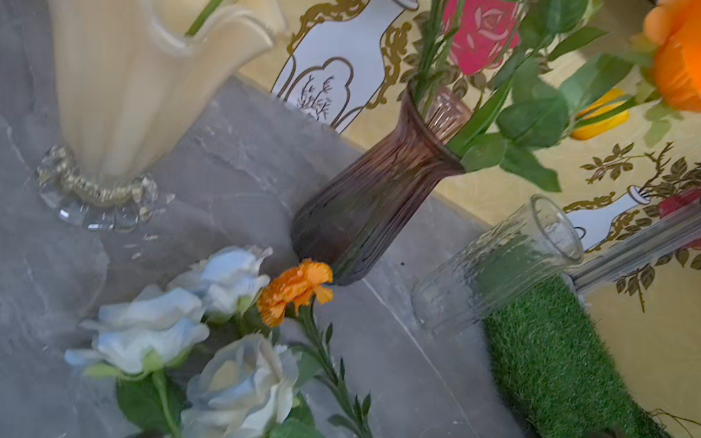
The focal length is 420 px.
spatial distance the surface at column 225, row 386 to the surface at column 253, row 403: 0.02 m.
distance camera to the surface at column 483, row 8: 0.53 m.
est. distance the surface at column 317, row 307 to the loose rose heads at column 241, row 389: 0.19 m.
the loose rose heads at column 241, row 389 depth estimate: 0.27 m.
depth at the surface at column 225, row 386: 0.27 m.
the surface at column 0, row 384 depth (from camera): 0.28 m.
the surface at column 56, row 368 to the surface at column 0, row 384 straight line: 0.03 m.
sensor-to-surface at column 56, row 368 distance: 0.30 m.
